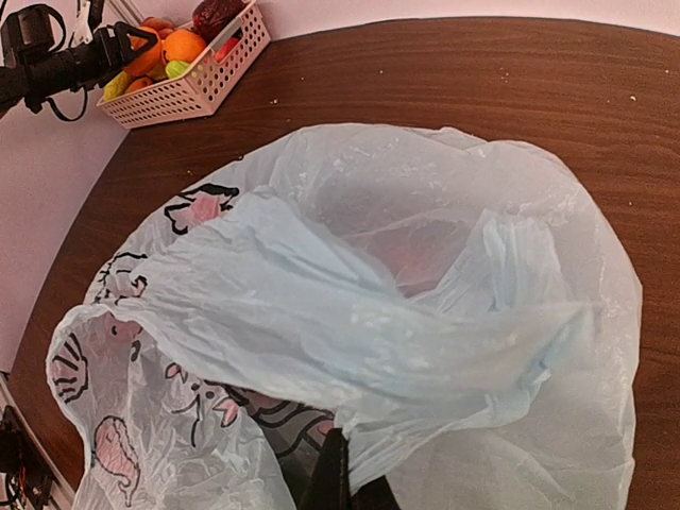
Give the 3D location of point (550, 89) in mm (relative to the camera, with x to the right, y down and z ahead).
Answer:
(203, -161, 291)

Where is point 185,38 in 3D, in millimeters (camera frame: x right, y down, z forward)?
(-239, -319, 436)

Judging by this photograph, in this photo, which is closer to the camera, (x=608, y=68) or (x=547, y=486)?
(x=547, y=486)

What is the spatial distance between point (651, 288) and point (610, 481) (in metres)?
0.131

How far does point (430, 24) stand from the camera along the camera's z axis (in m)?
0.407

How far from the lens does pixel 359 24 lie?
0.467m

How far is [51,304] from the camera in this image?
42.2 cm

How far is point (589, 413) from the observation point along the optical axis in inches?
6.21

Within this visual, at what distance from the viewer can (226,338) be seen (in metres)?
0.131

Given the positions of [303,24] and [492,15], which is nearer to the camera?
[492,15]

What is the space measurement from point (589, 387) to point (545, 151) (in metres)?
0.195

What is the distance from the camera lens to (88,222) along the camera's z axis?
47.8 cm

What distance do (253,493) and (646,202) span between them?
0.344 m

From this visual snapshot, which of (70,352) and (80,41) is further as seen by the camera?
(80,41)

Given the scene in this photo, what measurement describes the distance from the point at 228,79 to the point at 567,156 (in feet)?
1.484

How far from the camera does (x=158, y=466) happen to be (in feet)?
0.616

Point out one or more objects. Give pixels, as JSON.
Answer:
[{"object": "plastic bag", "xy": [404, 351]}]

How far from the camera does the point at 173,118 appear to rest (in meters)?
0.502
